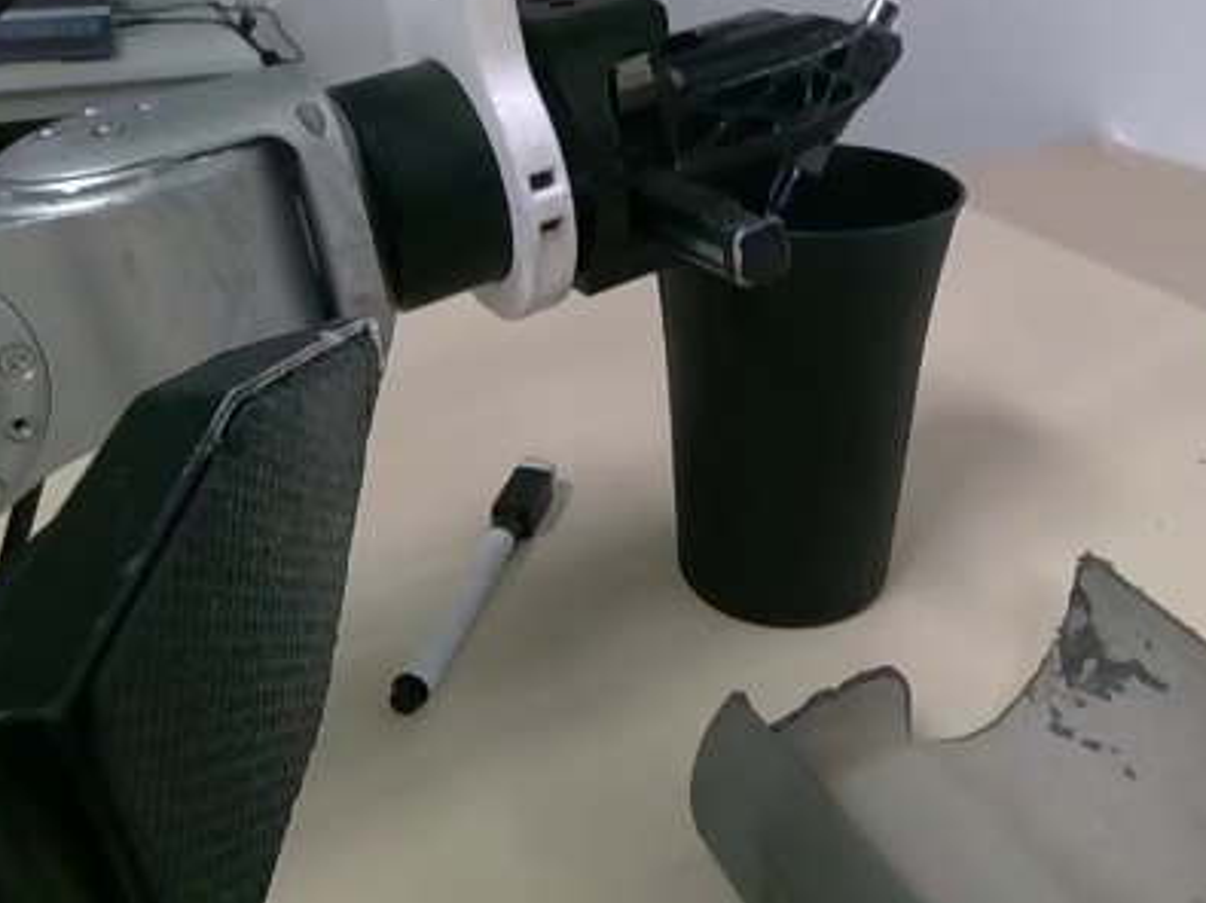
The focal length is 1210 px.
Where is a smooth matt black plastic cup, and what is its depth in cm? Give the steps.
Pixel: (795, 376)
Opposite edges: (666, 356), (911, 406)
Size in the image = √((911 - 666)² + (406 - 356)²) = 250 px
Actual size ≈ 6.5 cm
Depth = focal length · actual size / size in the image = 1210 · 6.5 / 250 = 31.5 cm
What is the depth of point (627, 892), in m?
0.238
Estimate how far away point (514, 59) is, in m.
0.223
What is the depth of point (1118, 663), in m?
0.280
